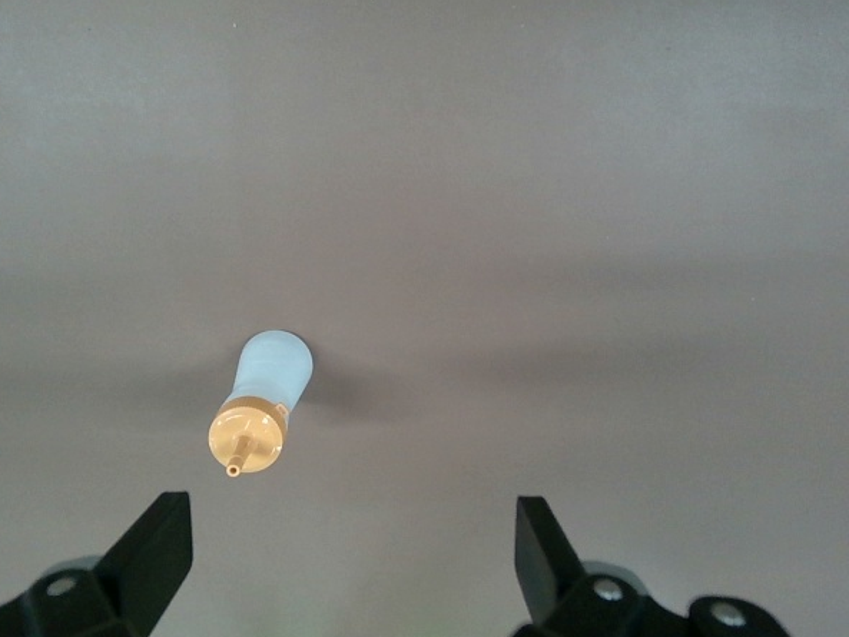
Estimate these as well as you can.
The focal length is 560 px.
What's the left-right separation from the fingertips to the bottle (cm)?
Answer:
8.9 cm to the left.
